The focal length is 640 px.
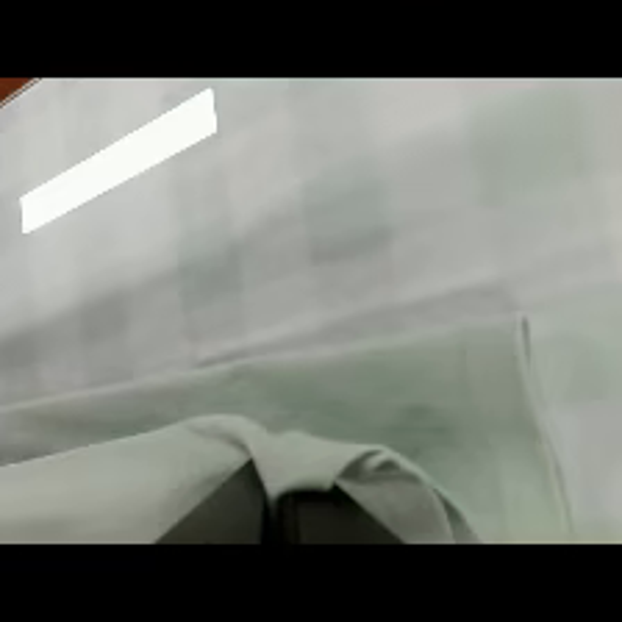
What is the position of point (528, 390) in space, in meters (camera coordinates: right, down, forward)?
(0.096, 0.017, 0.236)

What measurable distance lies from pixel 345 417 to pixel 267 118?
6.11 inches

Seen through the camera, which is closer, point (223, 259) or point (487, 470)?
point (487, 470)

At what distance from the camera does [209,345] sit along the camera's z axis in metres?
0.33

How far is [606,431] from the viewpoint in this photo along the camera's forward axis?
223mm

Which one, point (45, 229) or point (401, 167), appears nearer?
point (401, 167)

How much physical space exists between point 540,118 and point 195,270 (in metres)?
0.17

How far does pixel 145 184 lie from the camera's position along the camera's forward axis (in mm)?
361

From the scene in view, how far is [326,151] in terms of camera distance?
0.30m

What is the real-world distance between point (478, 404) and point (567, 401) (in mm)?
31

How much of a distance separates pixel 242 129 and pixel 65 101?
0.15m

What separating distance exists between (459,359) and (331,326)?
6.1 centimetres

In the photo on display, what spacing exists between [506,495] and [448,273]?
0.292 feet

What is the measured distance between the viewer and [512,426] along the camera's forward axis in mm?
238

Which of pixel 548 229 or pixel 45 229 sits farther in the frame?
pixel 45 229

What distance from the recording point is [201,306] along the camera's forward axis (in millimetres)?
331

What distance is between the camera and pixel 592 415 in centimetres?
22.5

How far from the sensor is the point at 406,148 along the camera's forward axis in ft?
0.90

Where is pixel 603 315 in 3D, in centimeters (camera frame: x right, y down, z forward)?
(11.8, -1.1, 22.6)

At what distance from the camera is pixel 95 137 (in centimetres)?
38.6

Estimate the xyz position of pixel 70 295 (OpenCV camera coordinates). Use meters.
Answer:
(-0.122, -0.031, 0.389)
